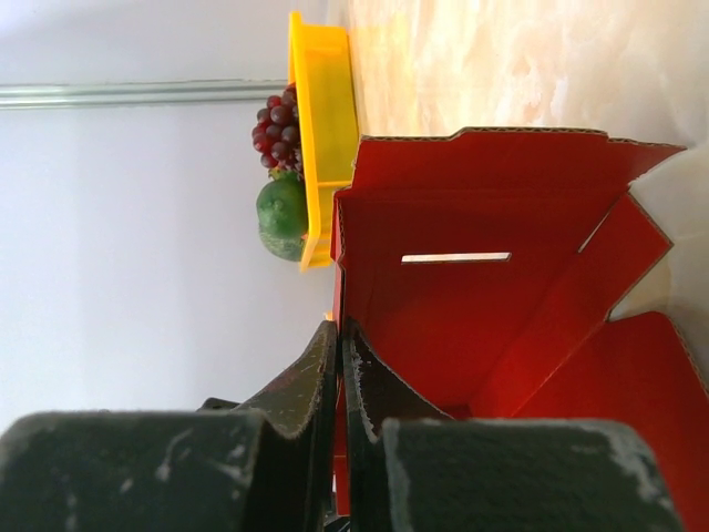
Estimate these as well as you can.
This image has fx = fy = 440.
The green fruit at (281, 207) has a width of 5.2 cm.
The fruit tray at (318, 49) and the paper box at (501, 331) sit about 39.9 cm from each other.
Measured from the camera, the paper box is 17.5 cm away.
From the viewpoint of this photo, the fruit tray is 46.2 cm away.
